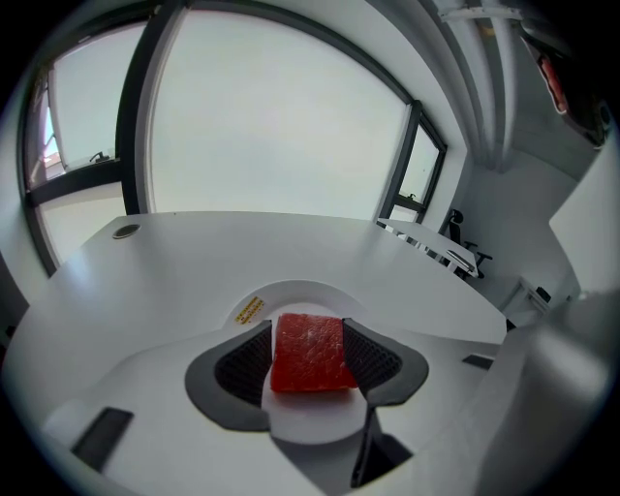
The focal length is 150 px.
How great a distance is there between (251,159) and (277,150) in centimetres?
13.4

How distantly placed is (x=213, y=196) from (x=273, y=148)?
0.364 metres

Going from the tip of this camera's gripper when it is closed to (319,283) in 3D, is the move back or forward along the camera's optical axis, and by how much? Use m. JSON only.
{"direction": "forward", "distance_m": 0.064}

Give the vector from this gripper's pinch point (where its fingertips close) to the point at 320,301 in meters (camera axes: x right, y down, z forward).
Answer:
(0.004, 0.009, 0.060)

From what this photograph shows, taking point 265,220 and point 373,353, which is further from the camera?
point 265,220

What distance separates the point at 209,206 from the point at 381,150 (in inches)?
46.08

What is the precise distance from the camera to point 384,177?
3.441ft

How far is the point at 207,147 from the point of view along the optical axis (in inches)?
18.57

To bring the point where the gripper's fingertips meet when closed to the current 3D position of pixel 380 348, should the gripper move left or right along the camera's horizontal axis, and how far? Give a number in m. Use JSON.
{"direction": "right", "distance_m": 0.027}

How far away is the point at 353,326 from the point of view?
8.6 centimetres

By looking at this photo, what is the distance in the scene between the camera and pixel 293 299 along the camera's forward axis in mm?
164

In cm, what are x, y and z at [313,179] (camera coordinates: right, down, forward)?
(1.7, -41.0, 79.5)

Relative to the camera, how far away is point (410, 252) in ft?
1.326

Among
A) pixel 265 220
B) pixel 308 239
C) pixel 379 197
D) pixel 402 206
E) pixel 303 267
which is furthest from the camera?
pixel 402 206

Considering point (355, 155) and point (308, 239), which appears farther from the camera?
point (355, 155)

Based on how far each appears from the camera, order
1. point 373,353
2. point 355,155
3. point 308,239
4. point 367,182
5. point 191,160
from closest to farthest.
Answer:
point 373,353 < point 308,239 < point 191,160 < point 355,155 < point 367,182

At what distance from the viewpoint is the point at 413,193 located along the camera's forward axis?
130.7 cm

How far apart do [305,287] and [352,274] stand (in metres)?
0.113

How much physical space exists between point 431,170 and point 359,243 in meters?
1.802

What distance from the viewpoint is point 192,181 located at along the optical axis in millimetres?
509

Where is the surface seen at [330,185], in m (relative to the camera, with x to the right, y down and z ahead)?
(0.128, -0.411, 0.872)

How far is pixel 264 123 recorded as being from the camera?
525mm

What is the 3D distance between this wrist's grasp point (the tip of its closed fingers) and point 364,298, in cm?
12.1

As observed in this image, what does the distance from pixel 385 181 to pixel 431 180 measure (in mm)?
910

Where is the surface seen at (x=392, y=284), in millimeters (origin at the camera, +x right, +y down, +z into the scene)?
(154, 64, 249)

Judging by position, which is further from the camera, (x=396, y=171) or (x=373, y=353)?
(x=396, y=171)

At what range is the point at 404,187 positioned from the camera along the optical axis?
3.882 feet
